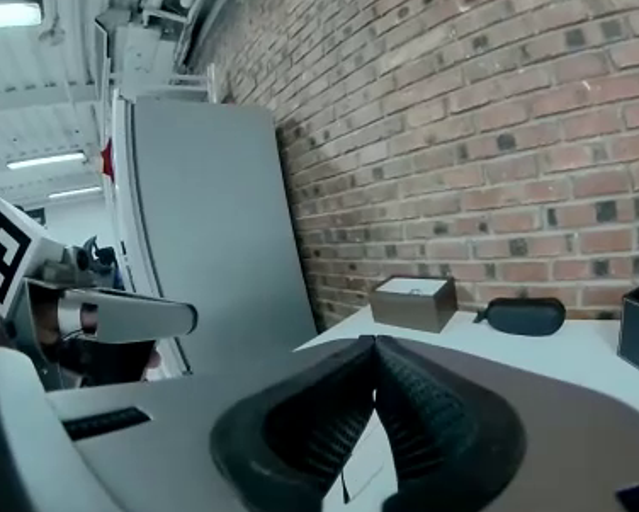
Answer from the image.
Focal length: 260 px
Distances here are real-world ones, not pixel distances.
### From point (524, 291), how far is point (284, 128)? Answer in a sentence.
It's about 1.001 metres.

### In this image, which is closer: point (284, 128) or point (412, 14)? Answer in a sentence.
I'd say point (412, 14).

### Please compute the straight-line distance between point (242, 97) and point (279, 70). Answer in a sentence.
They're about 0.380 metres apart.

### please estimate depth for point (259, 38)
Tell me briefly.
0.963 metres, roughly.

### What's the depth of point (468, 308) in this frame? Answer in a sentence.
The camera is 0.597 metres from point (468, 308).

### Judging by depth only, is point (242, 97) nearer to the viewer than point (524, 291)?
Nope.

### please estimate depth for point (279, 70)
Tell me briefly.
About 0.904 metres.

